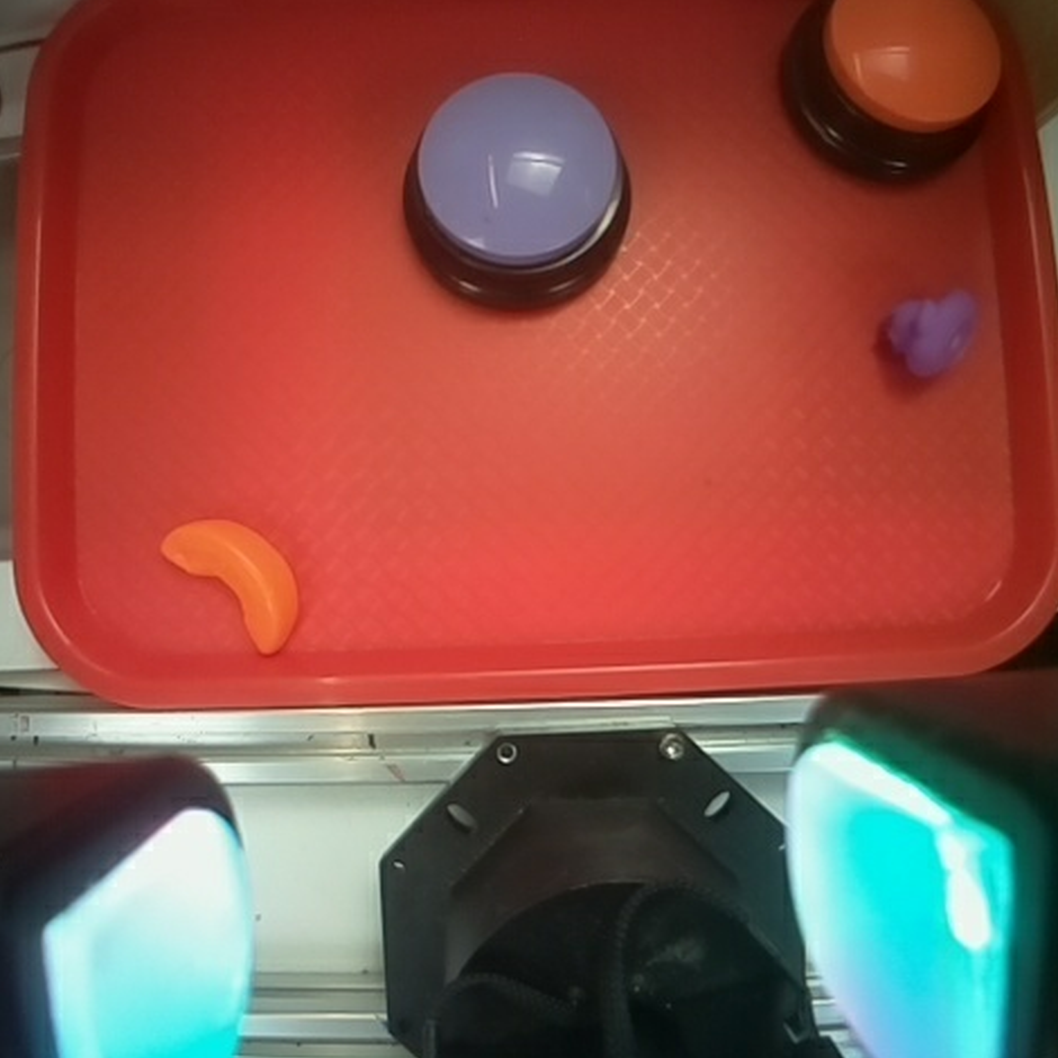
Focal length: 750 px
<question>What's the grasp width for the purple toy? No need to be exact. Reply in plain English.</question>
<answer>The real width of the purple toy is roughly 0.04 meters.</answer>
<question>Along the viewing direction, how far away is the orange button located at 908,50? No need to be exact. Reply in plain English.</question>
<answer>Measured from the camera, the orange button located at 908,50 is 0.28 meters away.</answer>
